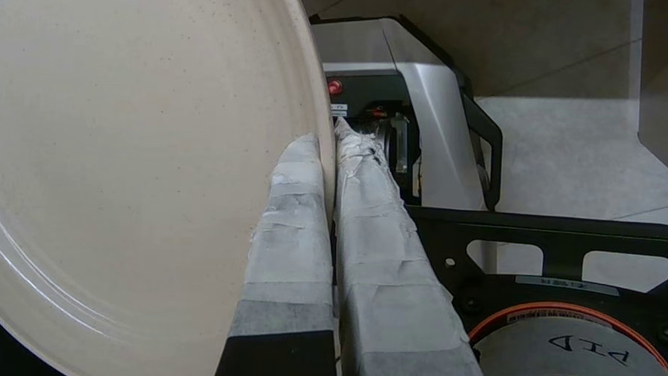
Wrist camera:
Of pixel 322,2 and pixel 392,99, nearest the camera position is pixel 392,99.
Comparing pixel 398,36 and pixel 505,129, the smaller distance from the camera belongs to pixel 398,36.
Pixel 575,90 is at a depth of 102 centimeters.
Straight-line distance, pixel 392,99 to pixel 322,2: 39 centimeters.
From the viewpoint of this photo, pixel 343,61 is 93 centimeters away.
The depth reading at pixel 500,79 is 106 centimeters.
